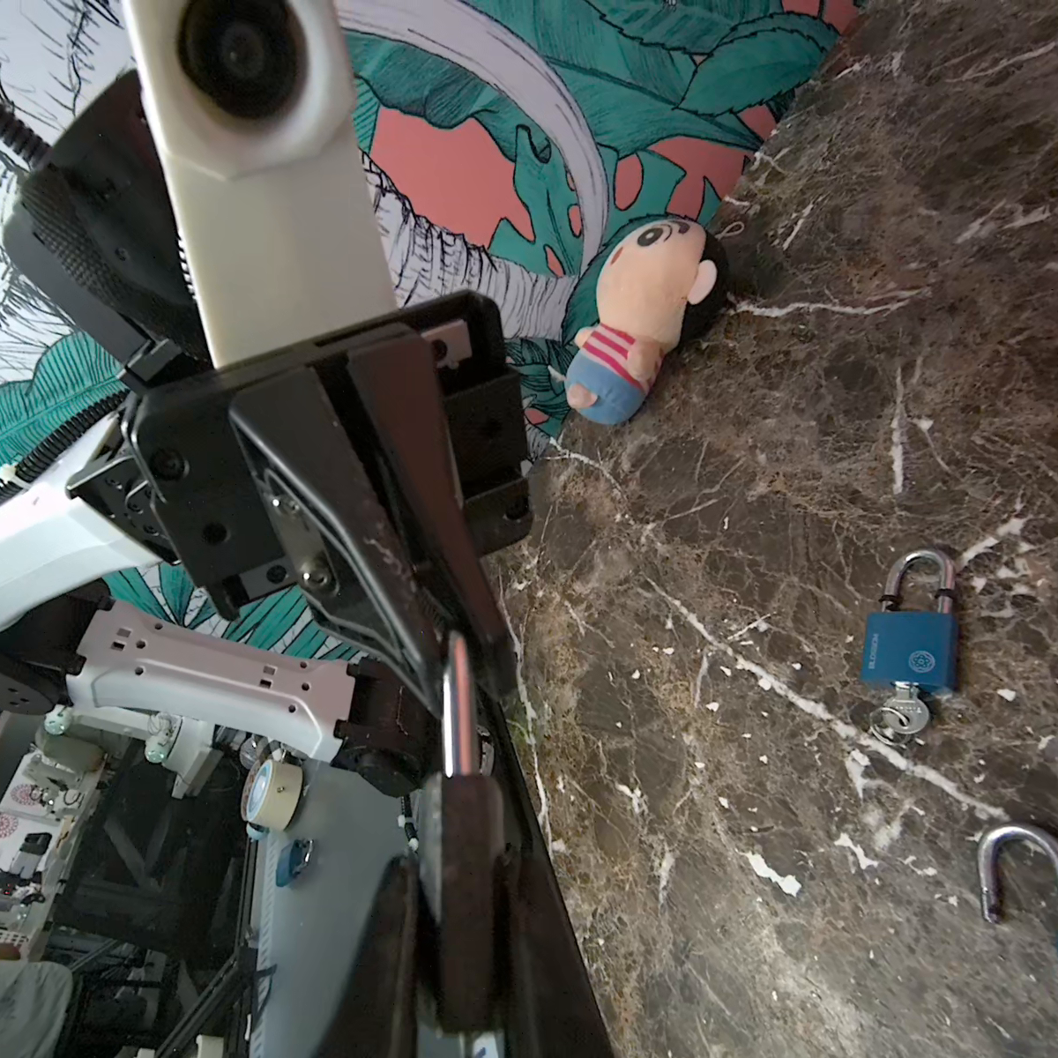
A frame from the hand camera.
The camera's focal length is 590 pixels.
With y measured downward from the top of the image, whose center has the higher y number, the blue padlock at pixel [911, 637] or the plush doll? the blue padlock
Suppose a gap were cut just big enough for the plush doll to drop through. Could the blue padlock be dropped through it? yes
If a robot asked for the leftmost of the plush doll and the blue padlock picked the plush doll, did it make a mistake? no
Would the blue padlock have to move rightward in the image to sit directly above or below the plush doll? no
Would a sticker reading 'bigger of the pair' be misplaced if it went on the plush doll rather than the blue padlock? no
Comparing closeness to the camera, which of these claims is accurate: the plush doll is nearer or the blue padlock is nearer? the blue padlock is nearer
